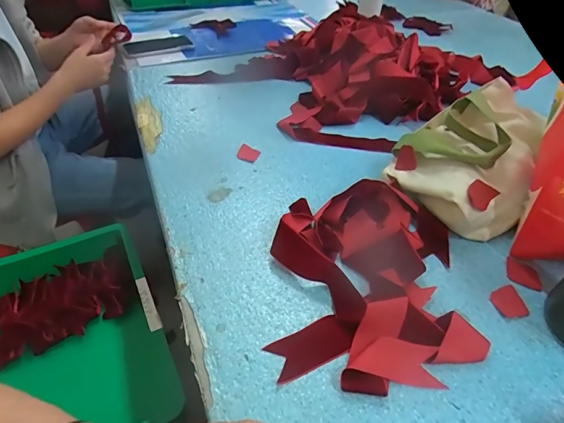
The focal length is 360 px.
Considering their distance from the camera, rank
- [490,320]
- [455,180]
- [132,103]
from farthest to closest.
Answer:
[132,103] → [455,180] → [490,320]

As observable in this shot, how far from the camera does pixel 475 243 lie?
1.476 feet

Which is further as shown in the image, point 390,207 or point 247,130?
point 247,130

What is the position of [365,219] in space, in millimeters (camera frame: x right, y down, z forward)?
(103, 10, 446)

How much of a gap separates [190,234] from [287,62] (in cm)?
54.3

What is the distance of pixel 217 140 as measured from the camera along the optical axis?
60.0 cm

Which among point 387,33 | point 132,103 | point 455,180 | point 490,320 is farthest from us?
point 387,33

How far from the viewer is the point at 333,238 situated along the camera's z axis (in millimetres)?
436

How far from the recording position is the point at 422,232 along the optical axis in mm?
449

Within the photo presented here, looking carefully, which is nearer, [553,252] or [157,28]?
[553,252]

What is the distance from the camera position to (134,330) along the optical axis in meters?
0.602

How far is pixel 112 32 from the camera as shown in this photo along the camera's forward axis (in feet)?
2.406

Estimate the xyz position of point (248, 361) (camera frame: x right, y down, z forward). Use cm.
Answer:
(-3.0, 13.6, 33.0)

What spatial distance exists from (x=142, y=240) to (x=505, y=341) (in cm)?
110.0

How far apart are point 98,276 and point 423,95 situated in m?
0.665

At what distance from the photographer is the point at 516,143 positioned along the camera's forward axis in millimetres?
472

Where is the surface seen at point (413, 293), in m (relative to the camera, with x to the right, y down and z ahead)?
(0.138, 0.085, 0.378)

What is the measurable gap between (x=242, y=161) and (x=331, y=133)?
0.179 meters

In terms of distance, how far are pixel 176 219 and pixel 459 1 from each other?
1434mm

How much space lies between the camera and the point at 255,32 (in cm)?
102.4

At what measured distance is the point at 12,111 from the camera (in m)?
0.629

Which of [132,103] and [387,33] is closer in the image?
[132,103]

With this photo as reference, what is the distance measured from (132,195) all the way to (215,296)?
0.535 metres
